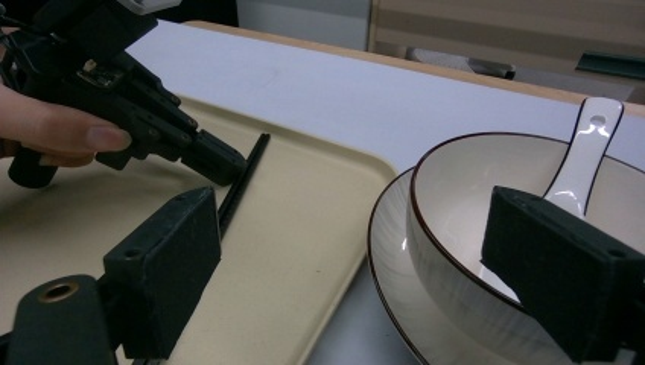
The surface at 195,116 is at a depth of 326 mm.
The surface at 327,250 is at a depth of 199 mm.
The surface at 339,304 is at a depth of 174 mm.
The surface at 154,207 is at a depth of 227 mm.
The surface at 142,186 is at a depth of 245 mm.
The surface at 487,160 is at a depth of 173 mm.
